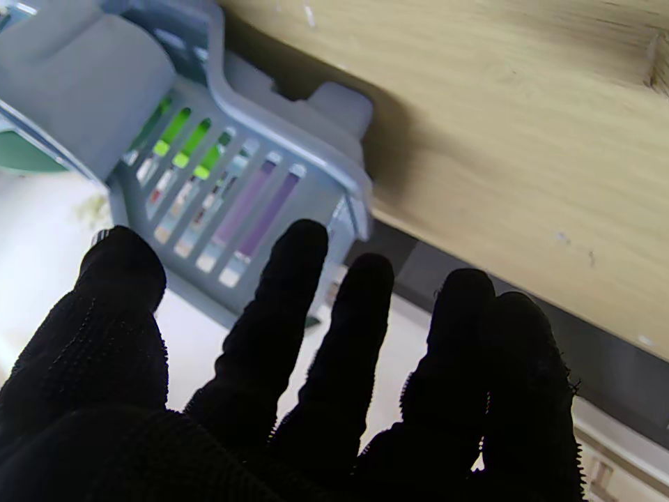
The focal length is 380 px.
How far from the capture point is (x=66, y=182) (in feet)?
2.816

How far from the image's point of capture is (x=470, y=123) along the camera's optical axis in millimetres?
254

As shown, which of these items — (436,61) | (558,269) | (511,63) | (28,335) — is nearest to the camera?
(511,63)

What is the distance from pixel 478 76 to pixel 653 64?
0.242 feet

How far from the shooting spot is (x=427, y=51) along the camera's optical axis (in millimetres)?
212

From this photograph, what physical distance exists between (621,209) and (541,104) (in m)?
0.099

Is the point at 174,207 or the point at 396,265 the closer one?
the point at 174,207

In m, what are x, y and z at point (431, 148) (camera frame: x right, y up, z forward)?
(0.075, 0.081, 0.315)

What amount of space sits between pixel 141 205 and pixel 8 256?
876 millimetres

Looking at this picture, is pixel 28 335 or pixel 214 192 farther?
pixel 28 335

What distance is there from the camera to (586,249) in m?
0.333

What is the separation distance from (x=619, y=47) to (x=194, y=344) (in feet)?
2.448

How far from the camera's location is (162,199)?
267mm

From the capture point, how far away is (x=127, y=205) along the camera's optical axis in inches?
10.25

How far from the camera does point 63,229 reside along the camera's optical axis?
0.846m

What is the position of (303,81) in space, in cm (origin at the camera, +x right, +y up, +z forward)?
(-2.7, 14.1, 32.0)

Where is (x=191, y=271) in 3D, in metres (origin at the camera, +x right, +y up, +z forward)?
(-0.100, -0.014, 0.255)

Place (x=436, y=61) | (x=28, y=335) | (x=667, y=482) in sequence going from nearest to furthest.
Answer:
(x=436, y=61) < (x=667, y=482) < (x=28, y=335)

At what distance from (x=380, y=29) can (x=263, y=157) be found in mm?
109

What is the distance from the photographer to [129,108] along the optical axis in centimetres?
25.0

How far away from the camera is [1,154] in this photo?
0.296 metres

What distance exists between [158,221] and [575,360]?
54.4cm

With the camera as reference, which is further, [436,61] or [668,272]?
[668,272]
